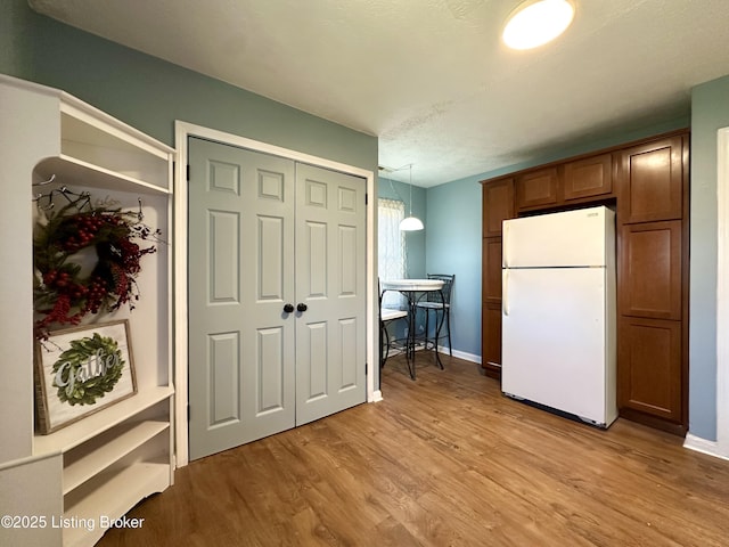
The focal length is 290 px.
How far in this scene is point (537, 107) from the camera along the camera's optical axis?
229cm

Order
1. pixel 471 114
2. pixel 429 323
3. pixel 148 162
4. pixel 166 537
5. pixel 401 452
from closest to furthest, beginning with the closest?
pixel 166 537
pixel 148 162
pixel 401 452
pixel 471 114
pixel 429 323

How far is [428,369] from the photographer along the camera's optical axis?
361 centimetres

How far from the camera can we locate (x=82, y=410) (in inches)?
50.8

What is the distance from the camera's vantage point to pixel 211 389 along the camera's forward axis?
1.89m

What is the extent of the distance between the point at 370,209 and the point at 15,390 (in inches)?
90.6

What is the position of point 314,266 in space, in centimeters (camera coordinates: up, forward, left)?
(6, 232, 40)

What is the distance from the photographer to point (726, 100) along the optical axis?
1854 mm

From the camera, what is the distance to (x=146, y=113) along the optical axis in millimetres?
1678

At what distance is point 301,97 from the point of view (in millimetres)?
2096

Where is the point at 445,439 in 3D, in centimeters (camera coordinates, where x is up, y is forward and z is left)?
(-120, 211, -59)

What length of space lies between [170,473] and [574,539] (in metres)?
2.04

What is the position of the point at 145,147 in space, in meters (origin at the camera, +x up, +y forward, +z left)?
(0.64, 1.49, 1.12)

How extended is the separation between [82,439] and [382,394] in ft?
7.19

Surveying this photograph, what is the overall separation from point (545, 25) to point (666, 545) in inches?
94.4

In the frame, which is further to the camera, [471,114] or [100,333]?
[471,114]

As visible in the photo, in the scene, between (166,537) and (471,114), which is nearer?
(166,537)

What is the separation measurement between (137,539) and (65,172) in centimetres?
165

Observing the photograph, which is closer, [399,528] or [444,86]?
[399,528]

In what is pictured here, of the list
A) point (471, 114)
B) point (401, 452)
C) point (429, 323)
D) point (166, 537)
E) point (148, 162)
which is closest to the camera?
point (166, 537)

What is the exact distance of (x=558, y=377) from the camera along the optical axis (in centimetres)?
244

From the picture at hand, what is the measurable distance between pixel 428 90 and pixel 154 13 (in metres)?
1.60

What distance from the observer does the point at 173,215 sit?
174 centimetres
